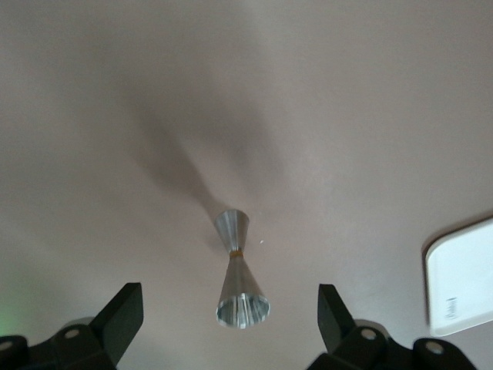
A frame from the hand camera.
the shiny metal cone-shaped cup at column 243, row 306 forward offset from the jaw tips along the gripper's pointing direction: 0.097 m
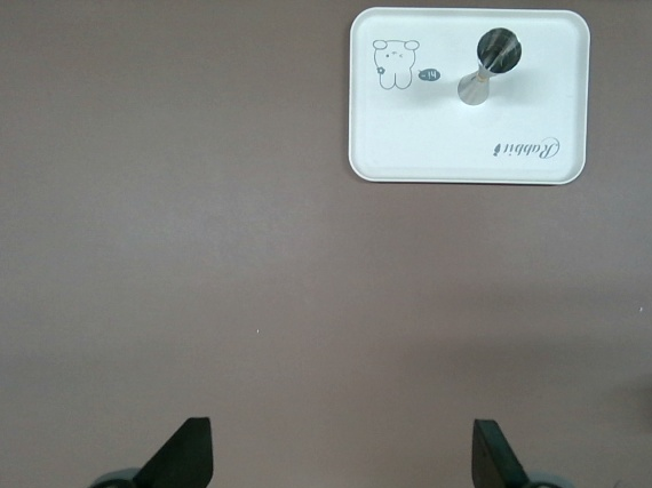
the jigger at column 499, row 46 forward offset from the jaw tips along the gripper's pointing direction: 0.320 m
